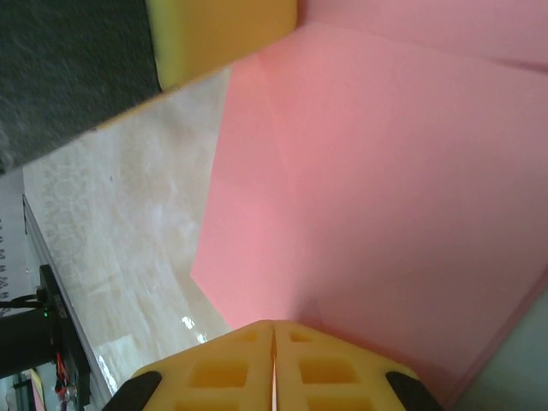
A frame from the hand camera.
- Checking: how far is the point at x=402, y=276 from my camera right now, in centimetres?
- 6.9 centimetres
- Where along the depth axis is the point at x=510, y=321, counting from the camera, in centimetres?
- 5.6 centimetres
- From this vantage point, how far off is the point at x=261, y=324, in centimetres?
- 8.5 centimetres
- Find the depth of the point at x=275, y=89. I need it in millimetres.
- 91 millimetres
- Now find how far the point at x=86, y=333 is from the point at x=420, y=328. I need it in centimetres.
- 32.2 centimetres
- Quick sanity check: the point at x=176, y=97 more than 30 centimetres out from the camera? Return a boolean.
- false
